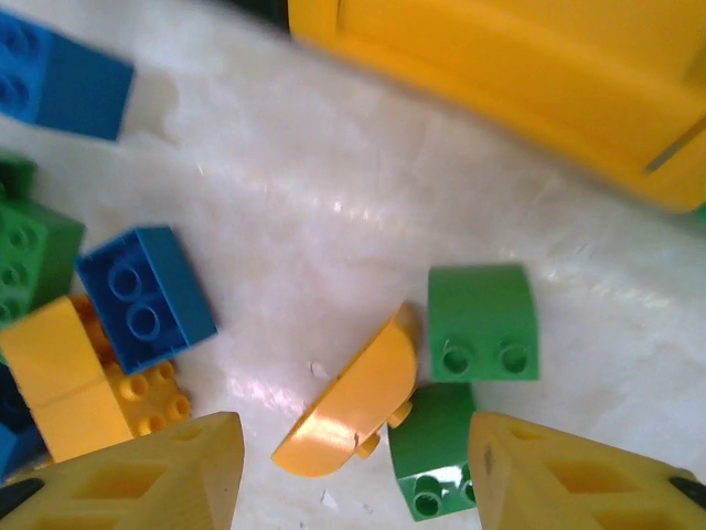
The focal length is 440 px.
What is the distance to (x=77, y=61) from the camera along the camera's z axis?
0.145 meters

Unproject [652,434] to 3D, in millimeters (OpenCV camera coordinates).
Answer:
(102, 56, 147)

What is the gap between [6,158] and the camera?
7.19 inches

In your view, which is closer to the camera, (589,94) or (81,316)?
(589,94)

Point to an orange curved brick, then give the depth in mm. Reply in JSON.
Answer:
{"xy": [344, 399], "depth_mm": 135}

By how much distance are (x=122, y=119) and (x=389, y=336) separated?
0.139 m

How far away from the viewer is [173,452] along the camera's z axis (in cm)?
7.2

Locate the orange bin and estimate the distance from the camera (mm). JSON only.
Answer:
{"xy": [517, 66], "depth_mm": 104}

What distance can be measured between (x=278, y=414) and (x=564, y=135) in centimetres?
14.2

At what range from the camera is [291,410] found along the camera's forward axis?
6.87 inches

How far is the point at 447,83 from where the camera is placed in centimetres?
11.5

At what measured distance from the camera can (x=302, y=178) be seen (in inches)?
6.37

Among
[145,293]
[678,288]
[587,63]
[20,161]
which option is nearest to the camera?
[587,63]

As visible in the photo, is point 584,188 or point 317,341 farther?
point 317,341

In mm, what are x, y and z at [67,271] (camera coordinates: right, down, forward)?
(-122, 1, 184)

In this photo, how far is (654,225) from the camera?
139 millimetres

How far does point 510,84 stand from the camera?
108 millimetres

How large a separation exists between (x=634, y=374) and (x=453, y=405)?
62 millimetres

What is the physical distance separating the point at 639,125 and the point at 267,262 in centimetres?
12.5
